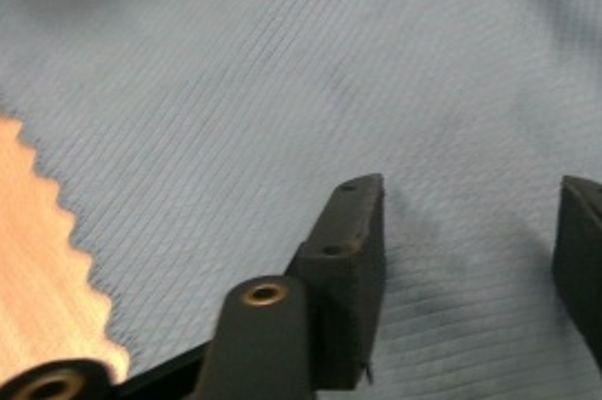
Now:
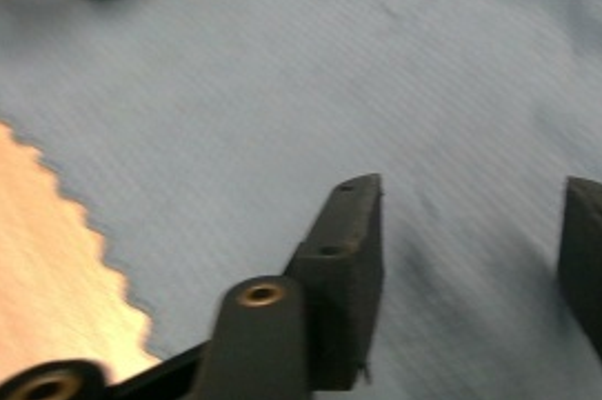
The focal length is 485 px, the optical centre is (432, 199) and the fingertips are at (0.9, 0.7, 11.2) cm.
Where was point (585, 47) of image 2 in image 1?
[566, 37]
